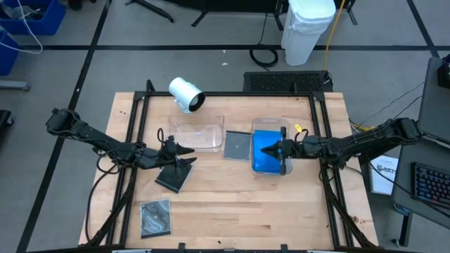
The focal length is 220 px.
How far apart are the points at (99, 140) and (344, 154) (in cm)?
90.2
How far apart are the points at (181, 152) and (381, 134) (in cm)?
70.7
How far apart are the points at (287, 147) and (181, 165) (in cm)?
38.4
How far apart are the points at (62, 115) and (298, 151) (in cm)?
81.1
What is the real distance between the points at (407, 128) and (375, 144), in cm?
11.1
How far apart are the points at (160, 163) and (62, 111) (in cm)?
36.9
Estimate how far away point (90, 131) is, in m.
0.73
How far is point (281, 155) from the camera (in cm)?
83.2
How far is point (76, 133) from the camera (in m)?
0.71
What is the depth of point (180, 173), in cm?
79.6
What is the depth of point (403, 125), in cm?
73.1
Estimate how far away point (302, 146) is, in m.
0.81
